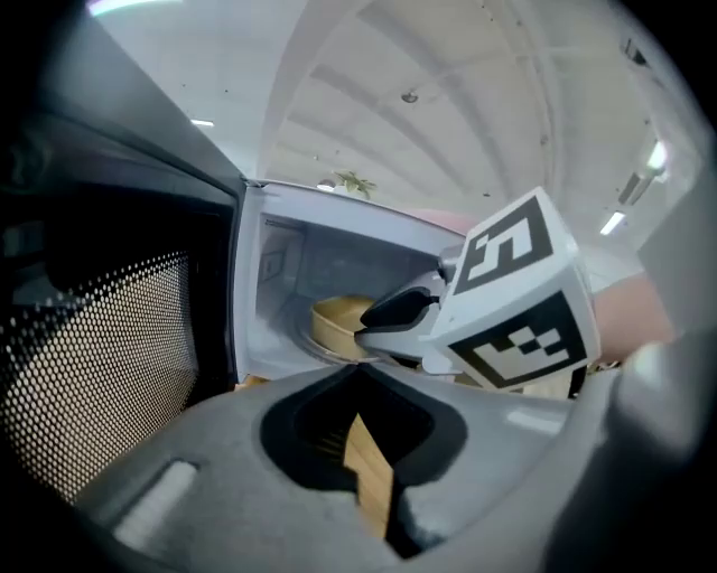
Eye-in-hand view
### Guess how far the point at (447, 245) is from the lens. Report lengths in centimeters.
about 17 cm

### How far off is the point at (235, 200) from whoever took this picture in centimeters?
about 11 cm

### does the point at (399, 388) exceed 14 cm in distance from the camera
no

